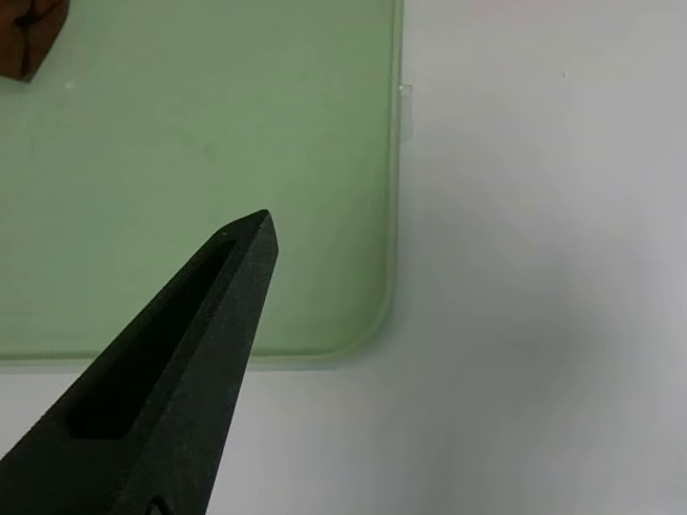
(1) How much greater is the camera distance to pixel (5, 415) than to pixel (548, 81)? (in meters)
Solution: About 0.069 m.
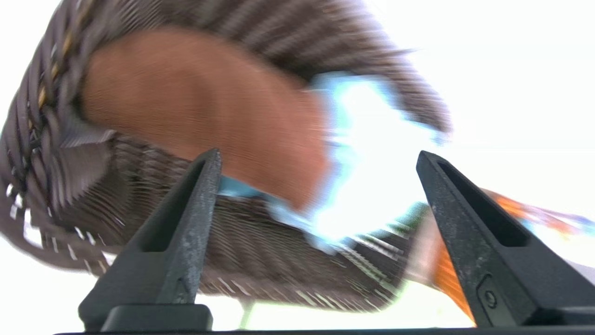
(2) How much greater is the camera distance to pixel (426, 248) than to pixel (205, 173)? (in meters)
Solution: About 0.385 m.
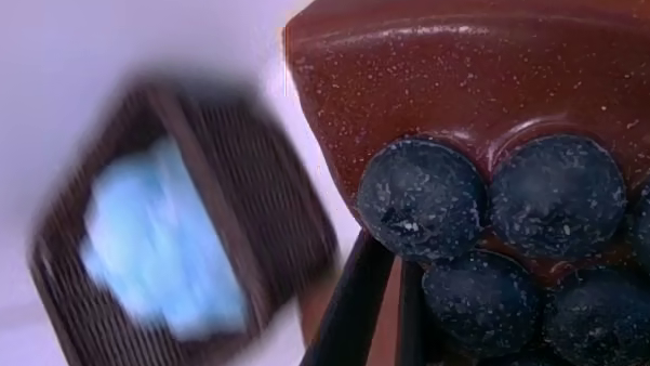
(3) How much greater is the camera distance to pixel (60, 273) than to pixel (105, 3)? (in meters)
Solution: About 0.238 m.
